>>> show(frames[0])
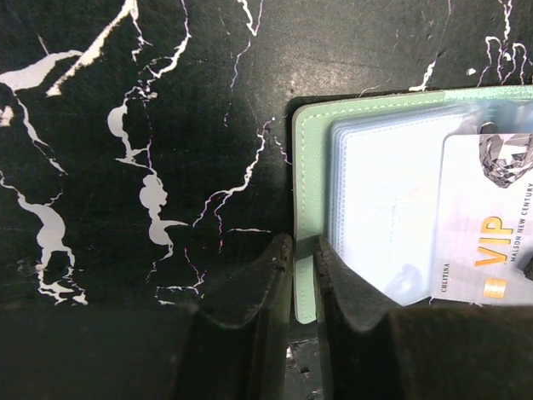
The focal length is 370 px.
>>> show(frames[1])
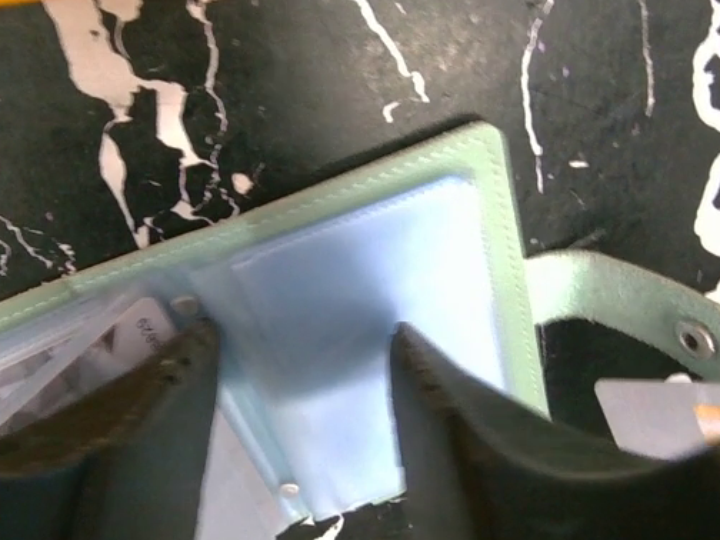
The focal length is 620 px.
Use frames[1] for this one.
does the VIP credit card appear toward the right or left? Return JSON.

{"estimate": "right"}

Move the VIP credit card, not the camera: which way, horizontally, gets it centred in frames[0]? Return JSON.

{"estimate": "left"}

